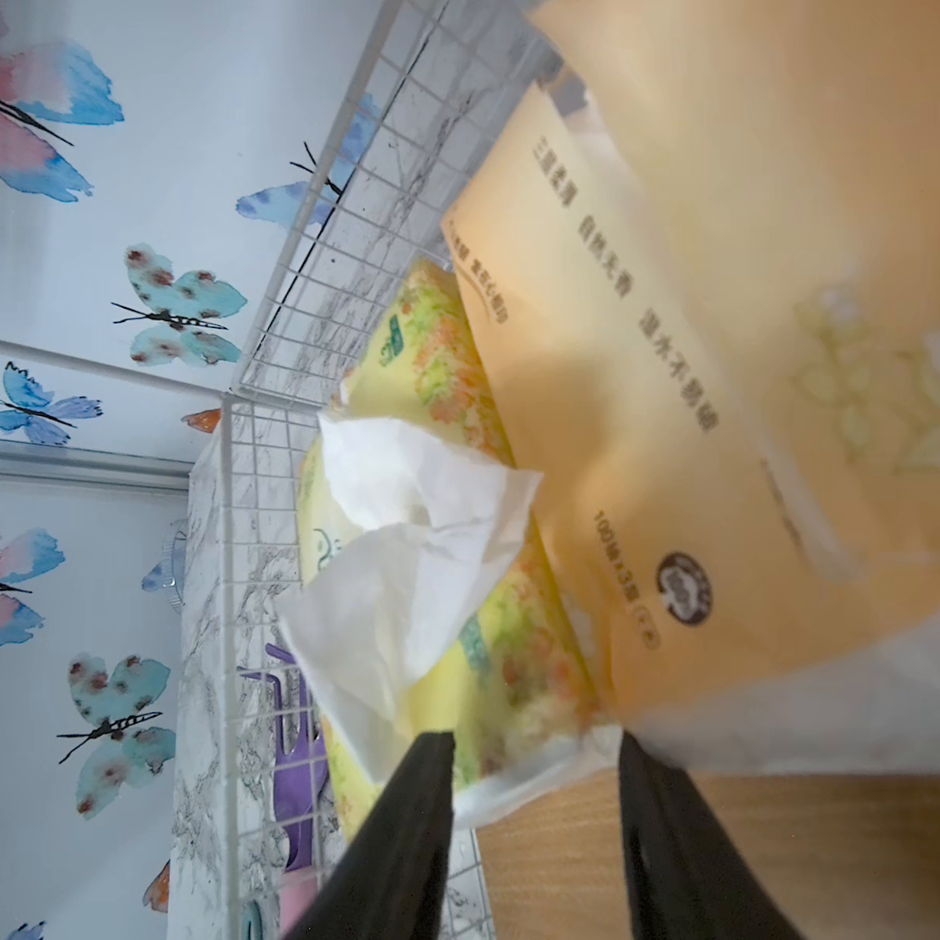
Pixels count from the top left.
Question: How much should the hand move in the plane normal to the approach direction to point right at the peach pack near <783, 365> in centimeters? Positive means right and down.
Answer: (3.4, -6.8)

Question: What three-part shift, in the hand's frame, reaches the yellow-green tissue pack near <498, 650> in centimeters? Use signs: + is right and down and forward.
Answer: (-0.5, -1.4, 1.3)

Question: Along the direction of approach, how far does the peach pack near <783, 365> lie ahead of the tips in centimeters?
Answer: 0.6

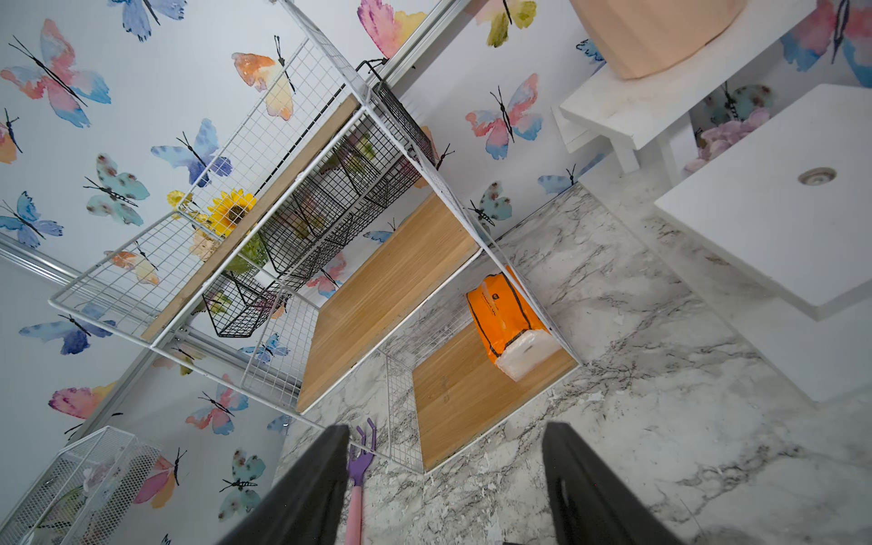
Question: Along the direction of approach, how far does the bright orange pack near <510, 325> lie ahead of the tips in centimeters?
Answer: 29.7

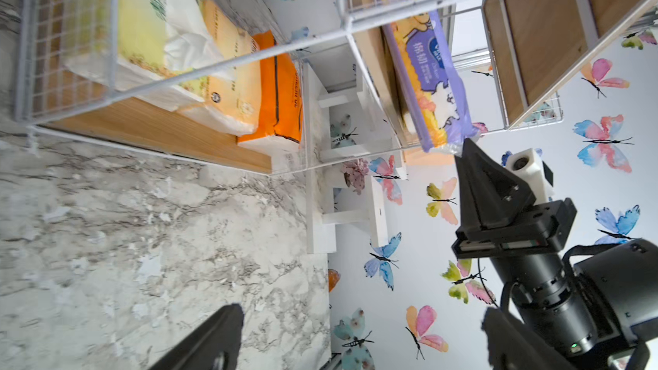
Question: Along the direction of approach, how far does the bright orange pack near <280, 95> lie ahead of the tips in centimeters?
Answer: 32.9

